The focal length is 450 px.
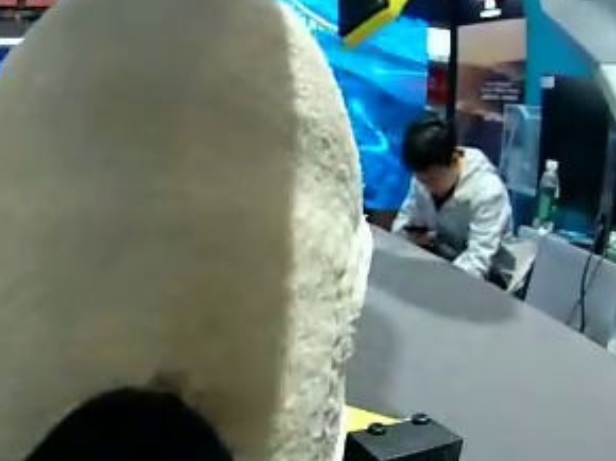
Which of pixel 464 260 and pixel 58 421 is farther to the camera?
pixel 464 260

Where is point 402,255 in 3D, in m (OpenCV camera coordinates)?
(0.100, 0.025, 0.461)

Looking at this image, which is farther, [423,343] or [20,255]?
[423,343]

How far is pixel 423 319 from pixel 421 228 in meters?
1.485

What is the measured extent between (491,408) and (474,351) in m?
0.065

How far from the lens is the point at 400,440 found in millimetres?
75

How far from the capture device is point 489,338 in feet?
0.914

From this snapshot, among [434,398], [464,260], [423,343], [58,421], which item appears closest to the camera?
[58,421]

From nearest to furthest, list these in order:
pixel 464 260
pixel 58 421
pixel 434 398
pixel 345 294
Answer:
pixel 58 421
pixel 345 294
pixel 434 398
pixel 464 260

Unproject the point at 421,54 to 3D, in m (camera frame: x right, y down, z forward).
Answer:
(0.918, -1.251, 3.089)

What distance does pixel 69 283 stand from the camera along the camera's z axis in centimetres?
4.7

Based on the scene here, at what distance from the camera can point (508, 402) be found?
0.201 meters

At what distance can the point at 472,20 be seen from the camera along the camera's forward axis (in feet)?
13.856

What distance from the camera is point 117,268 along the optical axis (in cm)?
4.9

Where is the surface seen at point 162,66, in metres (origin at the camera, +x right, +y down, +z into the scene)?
(-0.018, -0.021, 0.053)

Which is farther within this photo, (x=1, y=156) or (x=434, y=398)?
(x=434, y=398)

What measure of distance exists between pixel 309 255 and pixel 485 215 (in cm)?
167.1

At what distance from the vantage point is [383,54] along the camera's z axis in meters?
2.955

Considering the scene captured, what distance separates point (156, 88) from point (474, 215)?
5.520ft

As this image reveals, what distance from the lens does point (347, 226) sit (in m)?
0.066

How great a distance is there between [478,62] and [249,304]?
4799mm

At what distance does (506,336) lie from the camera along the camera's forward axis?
286mm

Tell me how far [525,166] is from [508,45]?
232.1cm
